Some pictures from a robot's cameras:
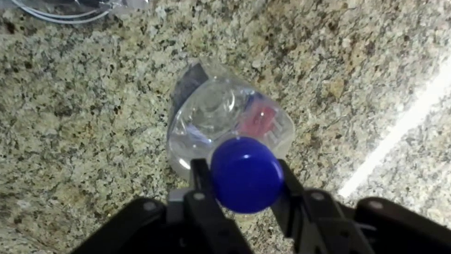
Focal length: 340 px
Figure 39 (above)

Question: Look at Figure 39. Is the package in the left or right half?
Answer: left

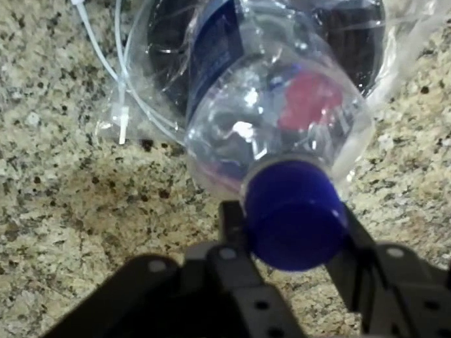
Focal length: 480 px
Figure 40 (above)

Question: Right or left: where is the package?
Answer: right

